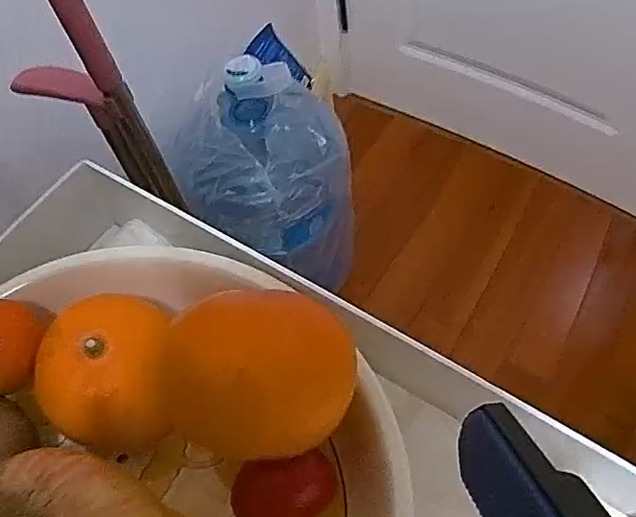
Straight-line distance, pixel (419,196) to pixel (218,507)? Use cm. The distance is about 106.4 centimetres.
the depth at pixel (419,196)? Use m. Around 1.205 metres.
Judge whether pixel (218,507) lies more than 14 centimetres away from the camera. yes
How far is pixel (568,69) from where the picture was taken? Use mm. It's about 991 millimetres away.
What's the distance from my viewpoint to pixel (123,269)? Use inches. It's roughly 8.5 inches from the lens.
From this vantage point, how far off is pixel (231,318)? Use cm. Looks like 16.0 centimetres.
